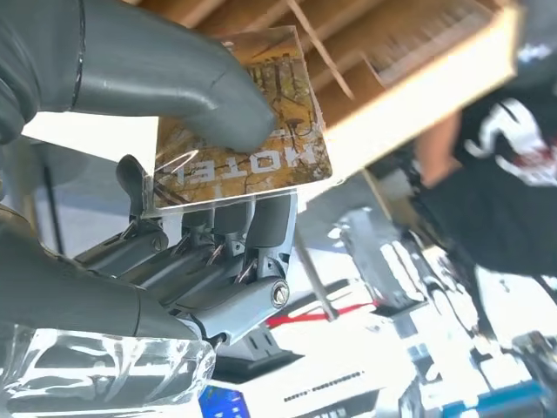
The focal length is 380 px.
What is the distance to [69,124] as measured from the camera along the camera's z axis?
32.7 centimetres

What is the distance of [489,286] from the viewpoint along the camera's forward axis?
1.99 metres

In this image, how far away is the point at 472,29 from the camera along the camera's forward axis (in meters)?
0.20

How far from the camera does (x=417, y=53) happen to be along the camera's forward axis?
216 millimetres

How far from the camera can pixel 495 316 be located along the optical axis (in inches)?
78.07

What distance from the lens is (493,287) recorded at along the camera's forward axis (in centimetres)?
198.5

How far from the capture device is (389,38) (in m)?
0.22
